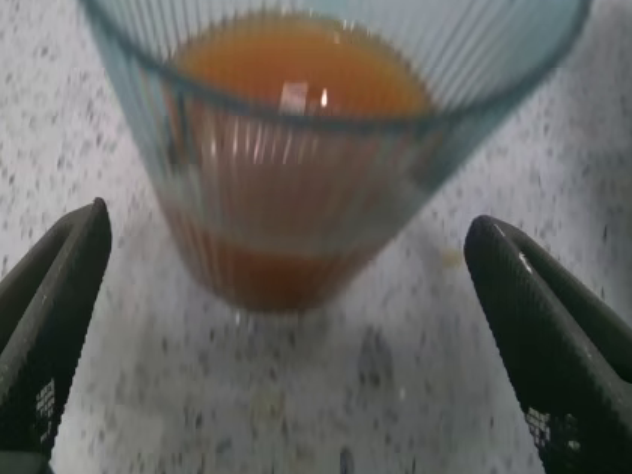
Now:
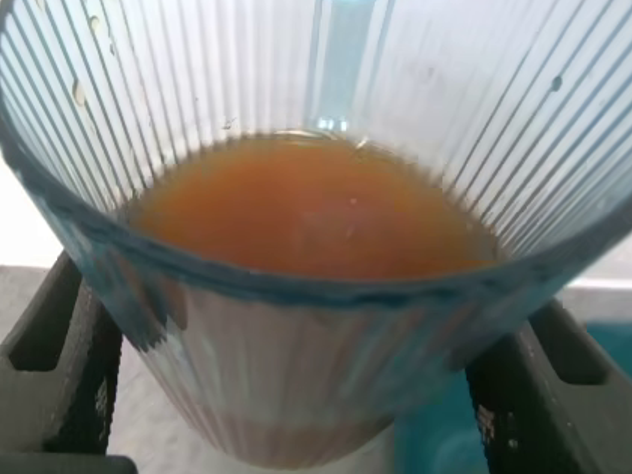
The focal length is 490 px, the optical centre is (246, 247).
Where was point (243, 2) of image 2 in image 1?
out of view
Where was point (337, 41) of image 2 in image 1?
out of view
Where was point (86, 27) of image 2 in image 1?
out of view
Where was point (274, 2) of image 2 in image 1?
out of view
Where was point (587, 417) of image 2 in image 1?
on the gripper
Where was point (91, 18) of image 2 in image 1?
out of view
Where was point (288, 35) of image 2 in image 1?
out of view
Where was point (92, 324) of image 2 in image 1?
on the gripper
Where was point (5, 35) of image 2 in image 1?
out of view
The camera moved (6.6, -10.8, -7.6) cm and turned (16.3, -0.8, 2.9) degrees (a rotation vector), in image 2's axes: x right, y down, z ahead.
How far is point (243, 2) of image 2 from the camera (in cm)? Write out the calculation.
Same point in image 1: out of view, so can't triangulate
Depth by eye ≈ 11.7 cm
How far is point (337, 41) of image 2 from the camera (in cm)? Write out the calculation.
Same point in image 1: out of view, so can't triangulate
Depth by eye ≈ 12.3 cm
